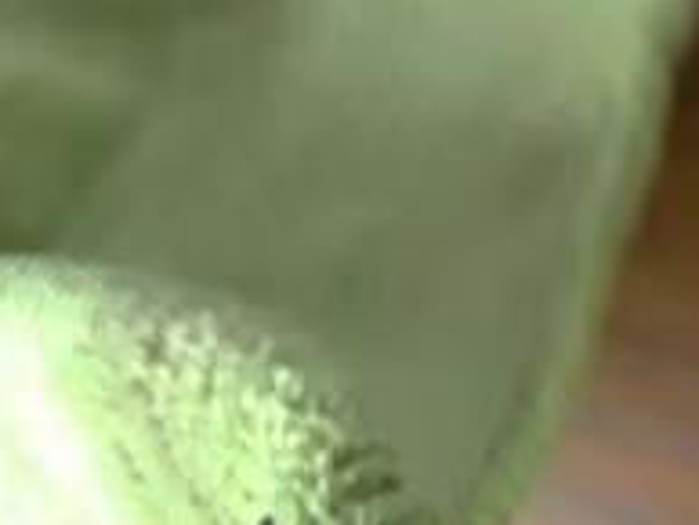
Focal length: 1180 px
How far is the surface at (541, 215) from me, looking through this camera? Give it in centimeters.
~26.4 centimeters
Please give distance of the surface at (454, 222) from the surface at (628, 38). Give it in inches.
~2.3 inches
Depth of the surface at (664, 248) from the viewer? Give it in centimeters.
~26.1 centimeters
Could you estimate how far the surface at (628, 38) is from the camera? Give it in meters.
~0.265 meters
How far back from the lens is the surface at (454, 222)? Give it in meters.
~0.266 meters
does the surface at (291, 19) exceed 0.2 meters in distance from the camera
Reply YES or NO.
YES
